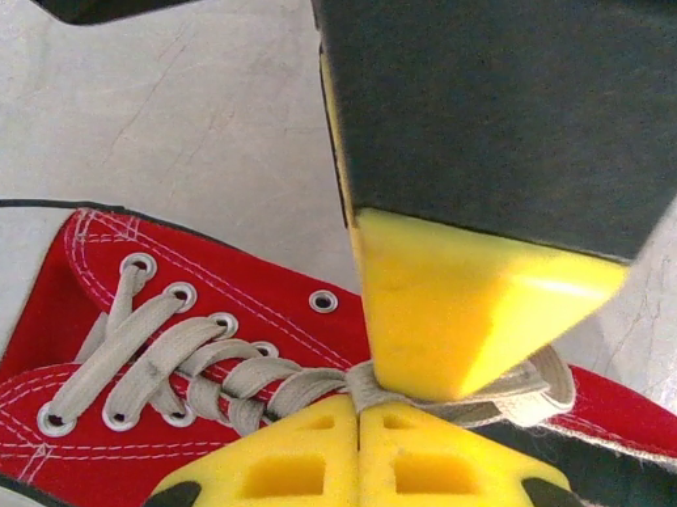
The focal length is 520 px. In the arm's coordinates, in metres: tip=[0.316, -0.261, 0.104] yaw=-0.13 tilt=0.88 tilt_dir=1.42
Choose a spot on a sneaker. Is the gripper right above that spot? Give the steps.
Sneaker: at (119, 342)
Spot straight below the gripper: (351, 443)
Offset right in the picture ≈ -0.062 m
Offset up in the picture ≈ 0.023 m
Picture right, in the arm's axes = (cos(yaw), sin(yaw)) = (cos(-0.13), sin(-0.13)) = (0.992, -0.130)
Picture up, in the arm's axes = (-sin(yaw), cos(yaw)) = (0.130, 0.992)
Move = offset right * picture right + offset up * picture up = -0.062 * (0.992, -0.130) + 0.023 * (0.130, 0.992) = (-0.059, 0.031) m
Target = tip + move = (0.316, -0.261) + (-0.059, 0.031) = (0.257, -0.230) m
Distance to move = sqrt((-0.059)^2 + 0.031^2) = 0.067 m
Lined up (within 0.02 m)? 0.067 >= 0.02, so no
